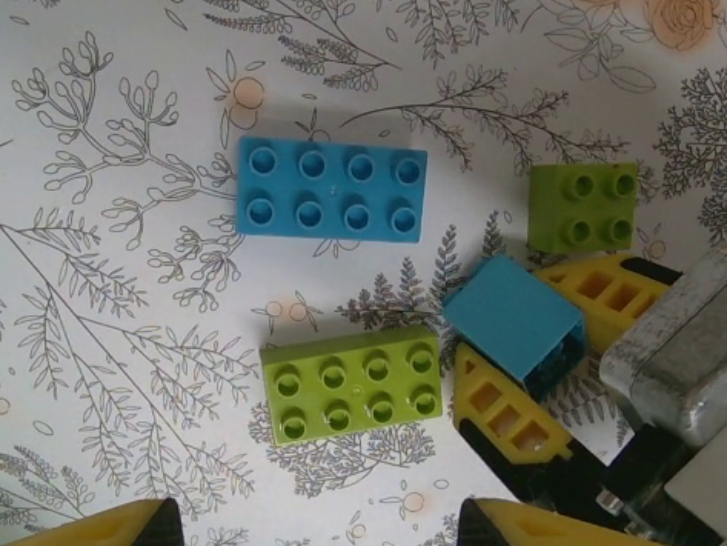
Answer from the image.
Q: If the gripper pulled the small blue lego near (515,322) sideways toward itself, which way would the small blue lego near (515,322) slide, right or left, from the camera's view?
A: Left
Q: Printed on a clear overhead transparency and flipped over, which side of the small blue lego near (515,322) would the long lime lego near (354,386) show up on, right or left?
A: Right
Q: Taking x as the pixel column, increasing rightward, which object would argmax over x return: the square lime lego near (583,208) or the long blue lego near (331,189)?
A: The square lime lego
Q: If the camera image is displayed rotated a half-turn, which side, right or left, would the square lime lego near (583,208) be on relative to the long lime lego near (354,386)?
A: Left
